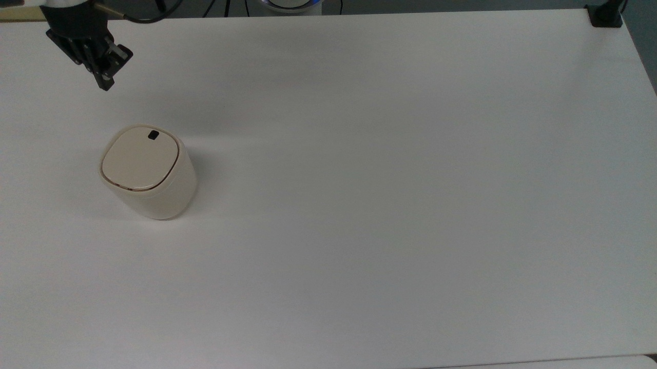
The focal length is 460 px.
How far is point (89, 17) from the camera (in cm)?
57.5
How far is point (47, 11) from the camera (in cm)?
55.5
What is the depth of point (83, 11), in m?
0.565
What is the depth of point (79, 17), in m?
0.568
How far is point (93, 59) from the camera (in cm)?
64.2
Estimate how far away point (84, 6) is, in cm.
56.6
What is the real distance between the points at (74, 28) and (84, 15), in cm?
2.3
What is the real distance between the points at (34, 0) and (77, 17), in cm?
4.8
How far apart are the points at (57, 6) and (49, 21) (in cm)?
4.4
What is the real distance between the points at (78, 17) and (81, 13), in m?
0.008
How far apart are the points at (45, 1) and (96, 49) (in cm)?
10.0
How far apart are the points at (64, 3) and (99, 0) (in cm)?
5.1
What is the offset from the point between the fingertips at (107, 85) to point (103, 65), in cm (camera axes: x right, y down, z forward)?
1.7, -2.0, -4.5
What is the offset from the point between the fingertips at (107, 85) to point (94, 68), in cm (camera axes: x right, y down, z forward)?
0.5, -1.4, -5.0
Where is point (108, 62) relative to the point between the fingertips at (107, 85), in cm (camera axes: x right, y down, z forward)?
2.2, -2.4, -4.3
